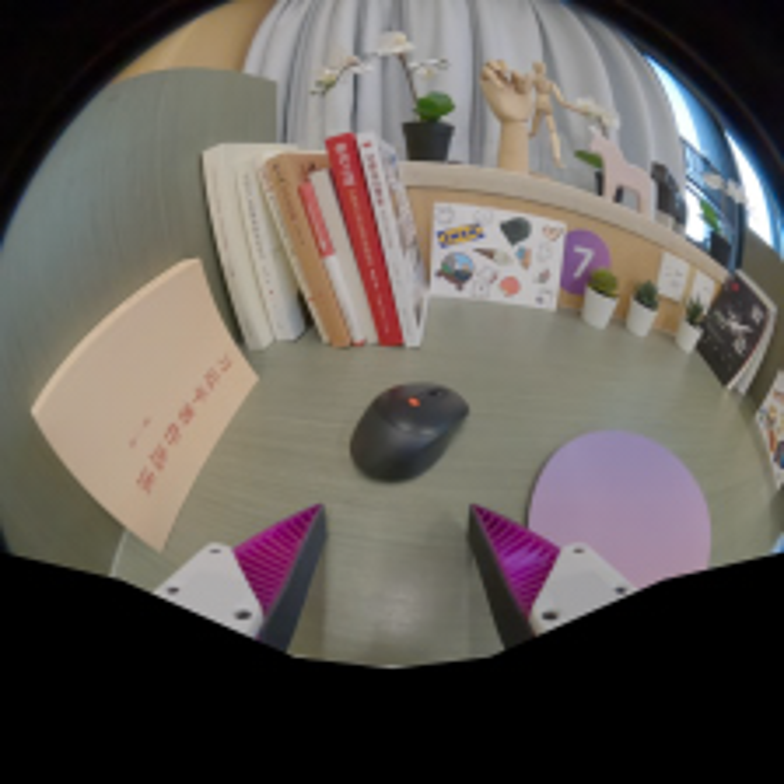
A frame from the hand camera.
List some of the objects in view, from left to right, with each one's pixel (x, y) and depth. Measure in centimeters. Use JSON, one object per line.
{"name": "white book", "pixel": [222, 187], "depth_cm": 22.5}
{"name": "white book", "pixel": [260, 162], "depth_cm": 22.1}
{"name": "white book", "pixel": [278, 285], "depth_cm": 32.3}
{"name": "brown book", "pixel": [281, 176], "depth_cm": 22.8}
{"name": "white book", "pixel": [327, 201], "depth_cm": 25.3}
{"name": "red book", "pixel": [344, 159], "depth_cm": 22.2}
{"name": "white book", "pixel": [393, 211], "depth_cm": 26.4}
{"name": "black computer mouse", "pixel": [407, 428], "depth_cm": 21.8}
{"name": "small potted plant", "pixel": [600, 295], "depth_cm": 37.7}

